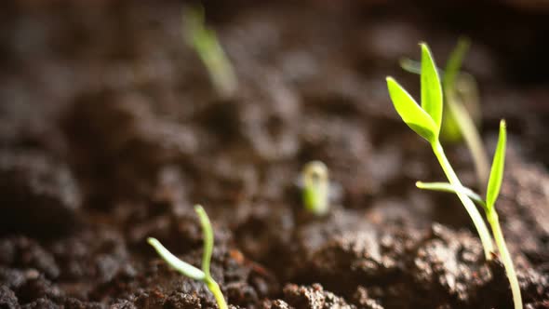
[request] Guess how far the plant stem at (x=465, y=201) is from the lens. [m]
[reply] 0.109 meters.
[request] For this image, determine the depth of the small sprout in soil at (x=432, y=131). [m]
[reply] 0.105 meters.
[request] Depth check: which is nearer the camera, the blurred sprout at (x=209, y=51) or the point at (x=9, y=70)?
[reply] The blurred sprout at (x=209, y=51).
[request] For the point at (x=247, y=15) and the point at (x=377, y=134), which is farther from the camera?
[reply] The point at (x=247, y=15).
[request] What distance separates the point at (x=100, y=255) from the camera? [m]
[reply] 0.132 meters.
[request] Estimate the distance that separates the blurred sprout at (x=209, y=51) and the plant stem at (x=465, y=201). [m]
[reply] 0.086 meters.
